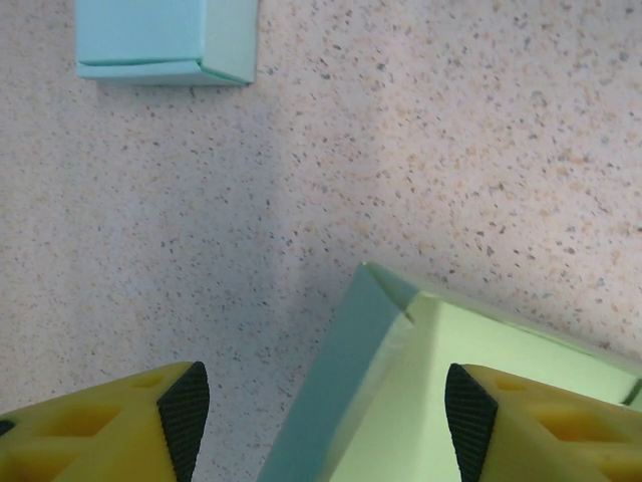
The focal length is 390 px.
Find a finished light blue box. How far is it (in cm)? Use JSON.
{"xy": [132, 42], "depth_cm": 22.0}
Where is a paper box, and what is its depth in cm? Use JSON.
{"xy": [362, 402], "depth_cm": 10.1}
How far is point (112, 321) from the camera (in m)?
0.320
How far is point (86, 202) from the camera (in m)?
0.315
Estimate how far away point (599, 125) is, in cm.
16.9
